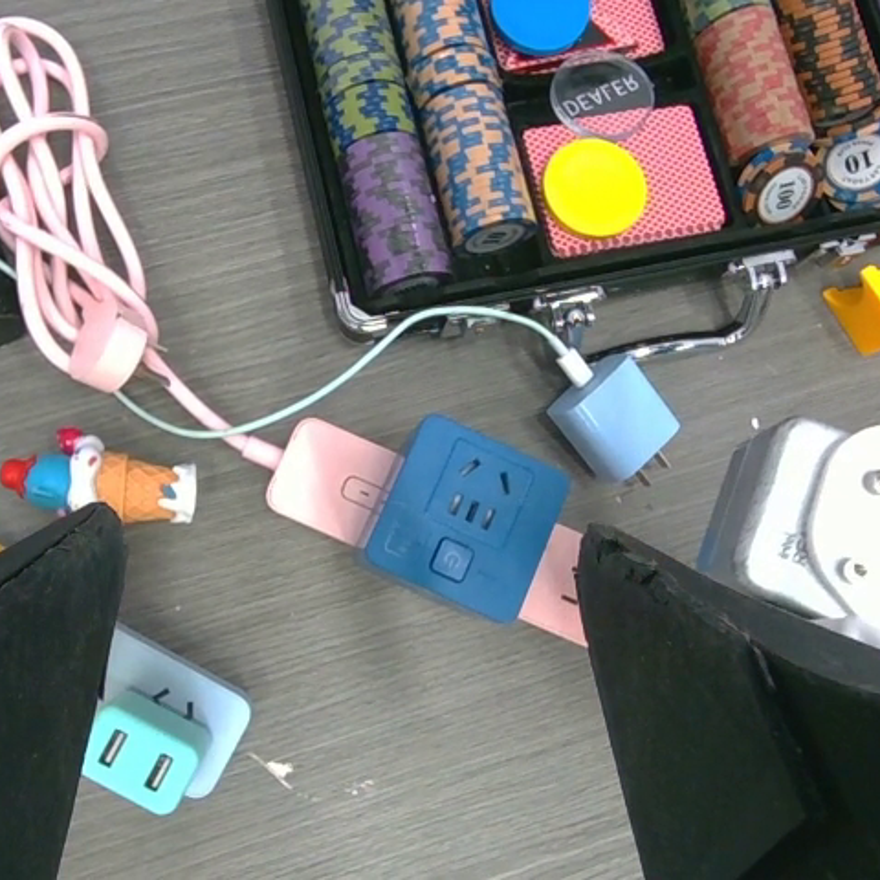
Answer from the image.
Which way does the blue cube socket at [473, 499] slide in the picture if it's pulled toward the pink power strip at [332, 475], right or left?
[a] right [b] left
b
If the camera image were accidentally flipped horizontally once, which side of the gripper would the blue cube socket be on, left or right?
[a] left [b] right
a
